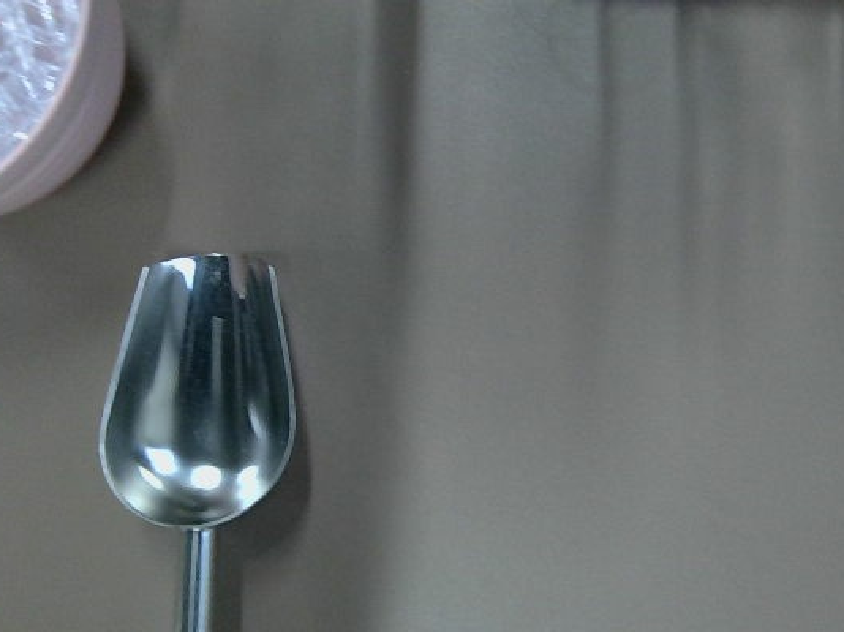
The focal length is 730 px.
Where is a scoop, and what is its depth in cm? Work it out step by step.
Location: (199, 411)
Edge pixels: (103, 470), (255, 503)
Span in pixels = √((255 − 103)² + (503 − 470)²) = 156 px
Physical span ≈ 7.6 cm
Depth = focal length × physical span / span in pixels = 730 × 7.6 / 156 = 35.6 cm
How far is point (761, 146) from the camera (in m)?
0.393
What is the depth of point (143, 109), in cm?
41.2
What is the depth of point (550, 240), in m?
0.397
